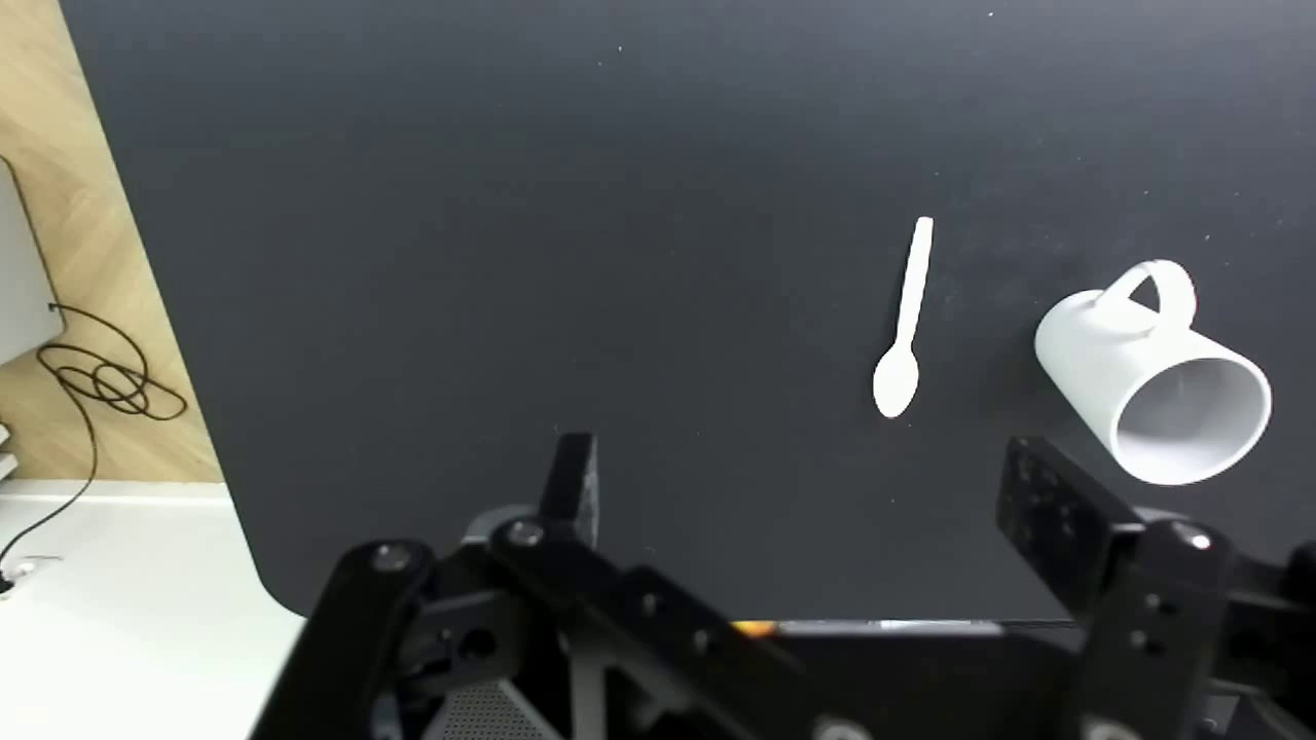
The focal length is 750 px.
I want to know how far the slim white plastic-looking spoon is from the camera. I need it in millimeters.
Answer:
552 mm.
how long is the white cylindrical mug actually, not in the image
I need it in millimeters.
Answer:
134 mm.
